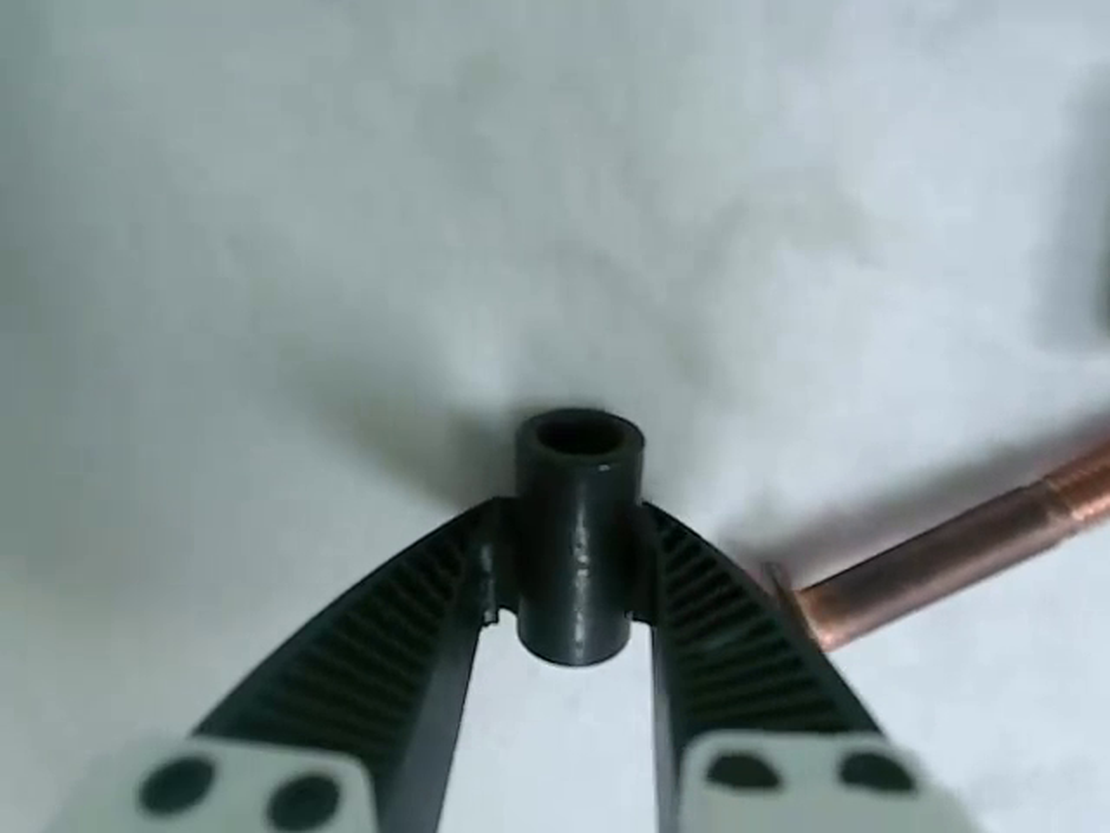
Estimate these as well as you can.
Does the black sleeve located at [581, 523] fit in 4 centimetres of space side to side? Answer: Yes
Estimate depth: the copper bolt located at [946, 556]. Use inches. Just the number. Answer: 4.2
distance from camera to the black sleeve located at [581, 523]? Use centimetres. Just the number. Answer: 10.8
